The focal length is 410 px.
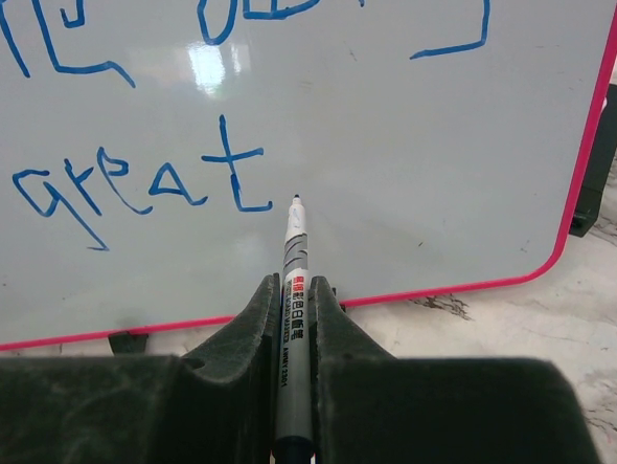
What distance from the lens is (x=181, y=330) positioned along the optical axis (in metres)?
0.299

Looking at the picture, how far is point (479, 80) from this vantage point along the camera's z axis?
18.2 centimetres

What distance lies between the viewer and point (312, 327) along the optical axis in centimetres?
10.5

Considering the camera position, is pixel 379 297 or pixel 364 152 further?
pixel 379 297

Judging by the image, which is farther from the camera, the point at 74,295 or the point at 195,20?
the point at 74,295

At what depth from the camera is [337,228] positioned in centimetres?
23.0

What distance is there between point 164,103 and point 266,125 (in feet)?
0.156

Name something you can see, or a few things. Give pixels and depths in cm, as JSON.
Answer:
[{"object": "marker", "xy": [295, 247], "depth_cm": 16.5}]

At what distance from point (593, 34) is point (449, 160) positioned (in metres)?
0.078

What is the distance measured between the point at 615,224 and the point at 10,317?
0.422 m

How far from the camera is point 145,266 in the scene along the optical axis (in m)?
0.247

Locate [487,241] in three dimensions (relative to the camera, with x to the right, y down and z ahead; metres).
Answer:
(0.103, 0.005, 0.233)

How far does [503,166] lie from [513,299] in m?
0.110

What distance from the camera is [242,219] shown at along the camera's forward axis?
227 millimetres

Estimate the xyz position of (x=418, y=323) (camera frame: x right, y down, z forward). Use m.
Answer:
(0.074, 0.061, 0.274)

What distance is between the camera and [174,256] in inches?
9.53

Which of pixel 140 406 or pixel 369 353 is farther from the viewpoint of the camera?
pixel 369 353

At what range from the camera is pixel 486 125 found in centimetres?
19.4
